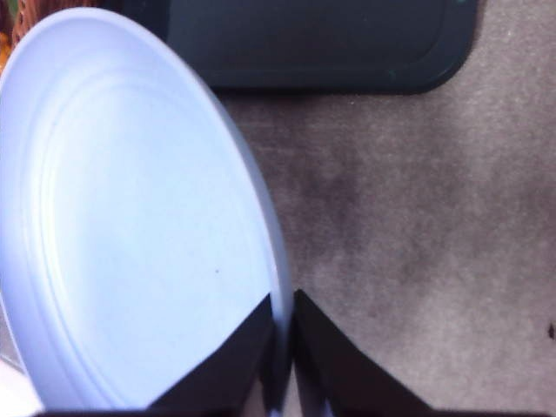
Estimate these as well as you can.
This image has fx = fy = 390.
Q: For this image, determine the depth of the table at (417, 226). (in cm)
A: 17.7cm
Q: For this image, determine the depth of the plate at (139, 218). (in cm)
A: 17.0cm
Q: For this image, determine the depth of the surface at (181, 19). (in cm)
A: 26.1cm
Q: For this image, determine the depth of the surface at (78, 128). (in cm)
A: 18.1cm
Q: For this image, determine the depth of the surface at (382, 361). (in cm)
A: 18.1cm
Q: For this image, determine the depth of the surface at (468, 210). (in cm)
A: 16.7cm
